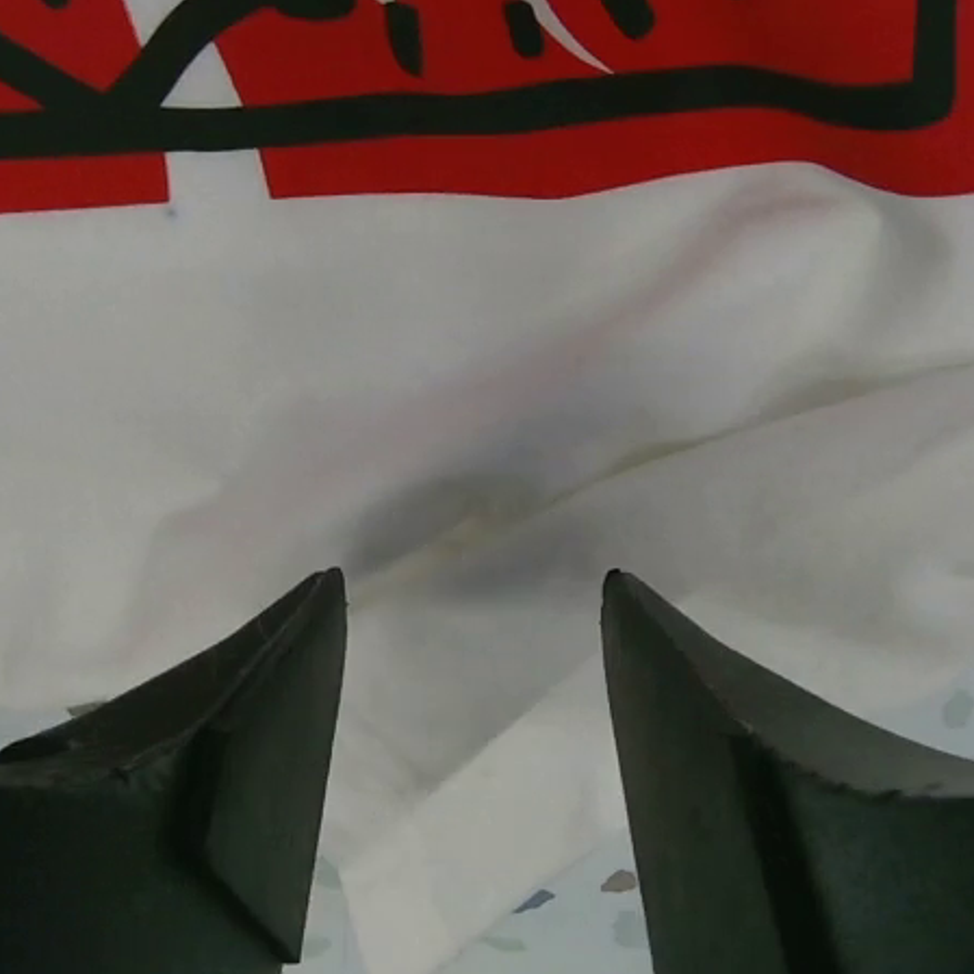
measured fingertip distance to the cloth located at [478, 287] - 57 mm.
